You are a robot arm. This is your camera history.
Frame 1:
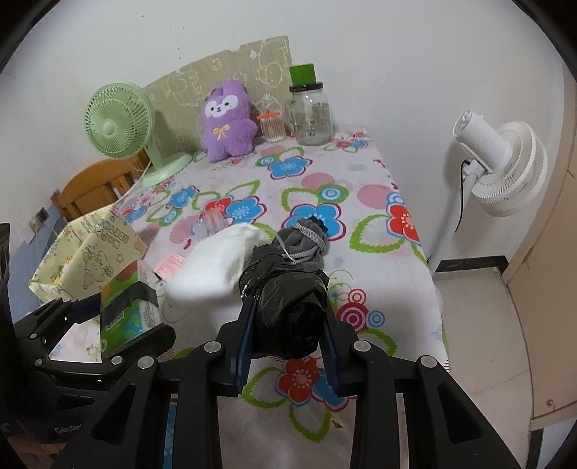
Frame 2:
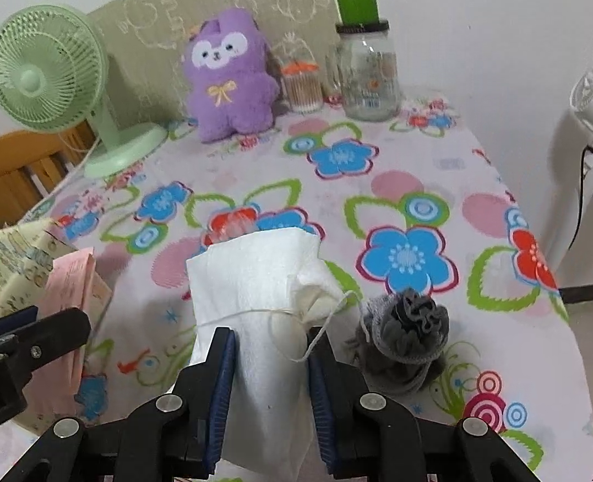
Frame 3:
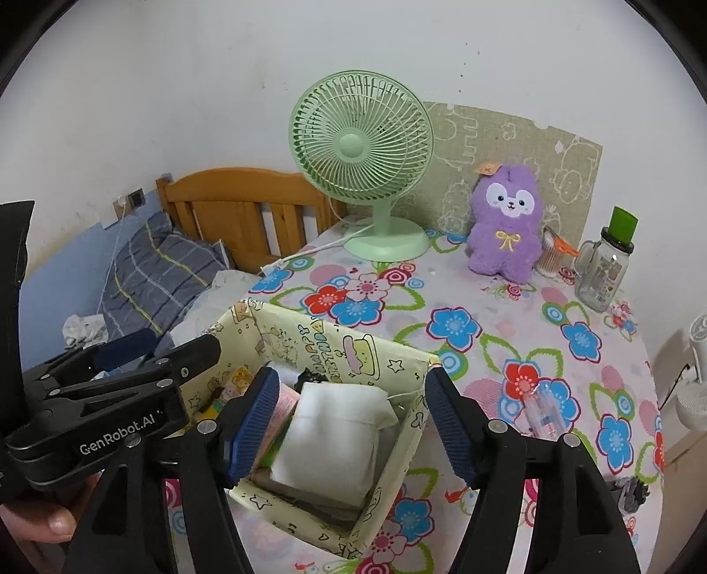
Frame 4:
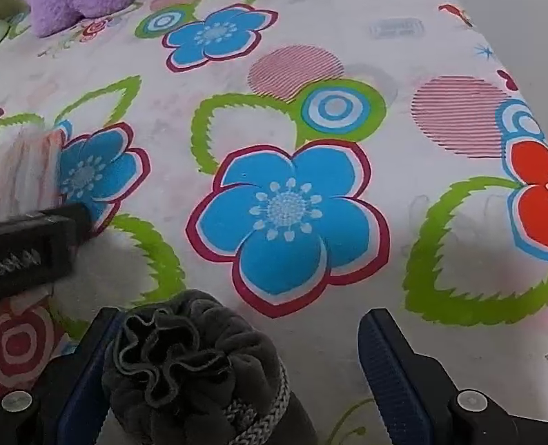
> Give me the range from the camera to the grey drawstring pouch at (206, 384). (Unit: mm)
Around 89 mm
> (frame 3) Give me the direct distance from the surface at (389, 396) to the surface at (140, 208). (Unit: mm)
Around 1319 mm
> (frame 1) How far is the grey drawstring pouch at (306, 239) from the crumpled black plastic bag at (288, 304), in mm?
Around 124 mm
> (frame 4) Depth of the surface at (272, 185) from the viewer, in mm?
Around 180 mm
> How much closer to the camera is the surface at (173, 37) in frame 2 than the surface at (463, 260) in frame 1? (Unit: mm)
357 mm
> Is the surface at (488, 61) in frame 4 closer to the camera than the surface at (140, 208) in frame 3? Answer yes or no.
Yes
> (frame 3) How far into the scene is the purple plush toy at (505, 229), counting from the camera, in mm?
Around 389 mm
